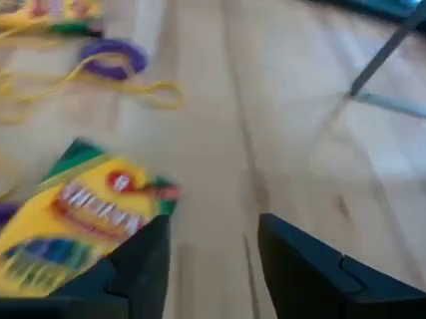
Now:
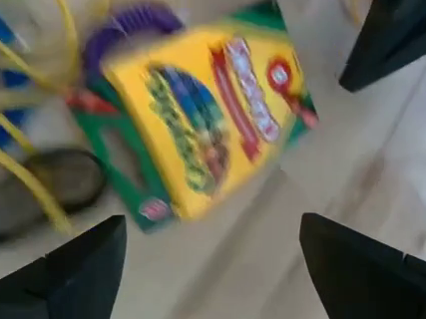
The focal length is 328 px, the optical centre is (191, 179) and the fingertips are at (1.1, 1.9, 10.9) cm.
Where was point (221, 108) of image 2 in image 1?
[86, 241]
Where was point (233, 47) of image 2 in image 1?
[68, 192]
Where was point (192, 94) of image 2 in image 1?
[52, 250]
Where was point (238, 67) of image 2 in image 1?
[80, 202]
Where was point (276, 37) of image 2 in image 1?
[102, 159]
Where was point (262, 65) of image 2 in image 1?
[101, 185]
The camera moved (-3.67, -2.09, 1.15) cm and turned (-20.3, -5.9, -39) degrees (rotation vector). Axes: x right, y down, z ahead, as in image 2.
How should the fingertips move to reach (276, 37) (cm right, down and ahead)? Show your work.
Match in image 1: (102, 159)
Lens distortion: small
Corrected for the turn = (102, 159) rotated by (20.3, 5.9, 39) degrees = (203, -2)
Shift in x = 203 − 276 = -73 px
Pixels from centre = 203 − 191 = 12 px
Depth = (focal length × move right − pixels from centre × move ahead) / shift = (328 × (-3.67) − 12 × 1.15) / (-73) = (-1203.76 − 13.8) / (-73) = -1217.56 / (-73) = 16.7 cm
Right of the camera ≈ 4.4 cm
Down from the camera ≈ -7.3 cm
Offset = (right, down, depth) − fingertips = (4.4, -7.3, 16.7) − (1.1, 1.9, 10.9) = (3.3, -9.2, 5.8) cm
Between the fingers? no
